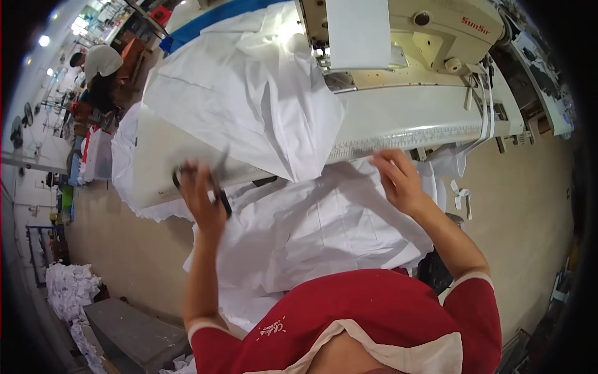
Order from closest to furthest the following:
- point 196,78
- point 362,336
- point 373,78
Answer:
point 362,336 < point 373,78 < point 196,78

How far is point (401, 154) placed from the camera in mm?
261

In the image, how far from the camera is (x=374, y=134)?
309mm

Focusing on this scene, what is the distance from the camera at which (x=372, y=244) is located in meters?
0.34

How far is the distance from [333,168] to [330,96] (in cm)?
17.6

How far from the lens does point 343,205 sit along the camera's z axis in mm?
404

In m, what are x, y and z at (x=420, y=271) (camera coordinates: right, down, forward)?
(0.438, 0.268, 0.507)

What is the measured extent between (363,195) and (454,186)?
3.051ft

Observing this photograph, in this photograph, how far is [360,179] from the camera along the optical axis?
15.97 inches

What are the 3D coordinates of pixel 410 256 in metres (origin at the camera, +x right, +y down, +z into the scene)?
(0.231, 0.124, 0.306)

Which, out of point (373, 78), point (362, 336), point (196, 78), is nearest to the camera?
point (362, 336)

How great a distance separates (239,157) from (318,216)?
0.664ft

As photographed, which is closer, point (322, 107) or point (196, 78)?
point (322, 107)

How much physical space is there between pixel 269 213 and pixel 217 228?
202 millimetres

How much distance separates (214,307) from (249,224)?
256mm

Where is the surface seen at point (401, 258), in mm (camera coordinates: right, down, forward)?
(201, 122, 297)

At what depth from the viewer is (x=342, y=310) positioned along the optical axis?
20.6 cm

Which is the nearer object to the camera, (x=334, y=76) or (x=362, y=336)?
(x=362, y=336)

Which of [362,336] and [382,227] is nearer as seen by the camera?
[362,336]

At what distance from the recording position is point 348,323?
185mm

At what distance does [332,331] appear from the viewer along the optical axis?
187mm

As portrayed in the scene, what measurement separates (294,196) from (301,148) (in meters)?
0.17

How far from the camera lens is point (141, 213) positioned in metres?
0.93
